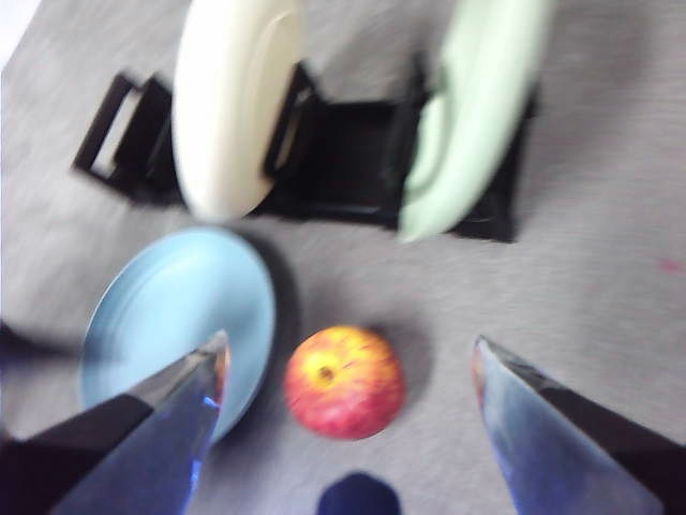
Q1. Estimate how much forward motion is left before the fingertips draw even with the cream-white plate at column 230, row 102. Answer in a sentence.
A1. For the fingertips to be even with the cream-white plate at column 230, row 102, the arm must advance 183 mm.

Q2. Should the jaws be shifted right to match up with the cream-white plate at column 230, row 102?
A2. No

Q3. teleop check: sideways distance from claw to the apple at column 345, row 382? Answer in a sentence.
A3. The off-center distance of the apple at column 345, row 382 from the gripper centerline is 3 mm to the left.

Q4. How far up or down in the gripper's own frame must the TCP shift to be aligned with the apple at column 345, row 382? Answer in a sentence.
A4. In the end effector's frame, the vertical correction needed to align with the apple at column 345, row 382 is 99 mm down.

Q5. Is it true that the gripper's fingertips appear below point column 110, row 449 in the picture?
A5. No.

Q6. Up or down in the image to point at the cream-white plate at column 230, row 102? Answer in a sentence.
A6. To aim directly at the cream-white plate at column 230, row 102, the end effector must shift, in its own camera frame, up.

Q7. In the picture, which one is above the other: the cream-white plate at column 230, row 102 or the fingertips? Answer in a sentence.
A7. In the picture, the cream-white plate at column 230, row 102 is above the fingertips.

